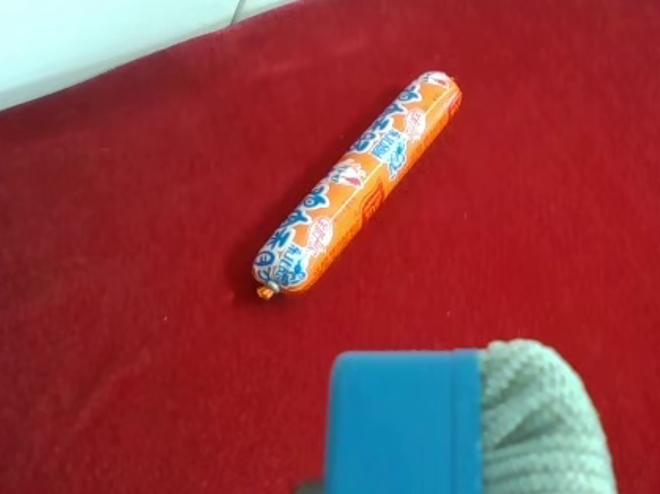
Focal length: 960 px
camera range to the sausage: 45.4 centimeters.
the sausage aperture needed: 2.9 centimeters.
